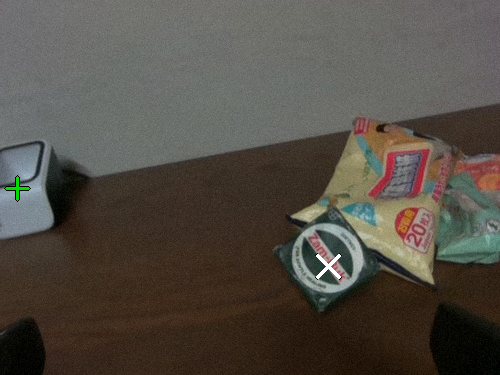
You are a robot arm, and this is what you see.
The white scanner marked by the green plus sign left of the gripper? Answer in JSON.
{"result": true}
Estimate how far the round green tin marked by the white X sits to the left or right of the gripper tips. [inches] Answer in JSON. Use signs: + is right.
{"right_in": 3.1}
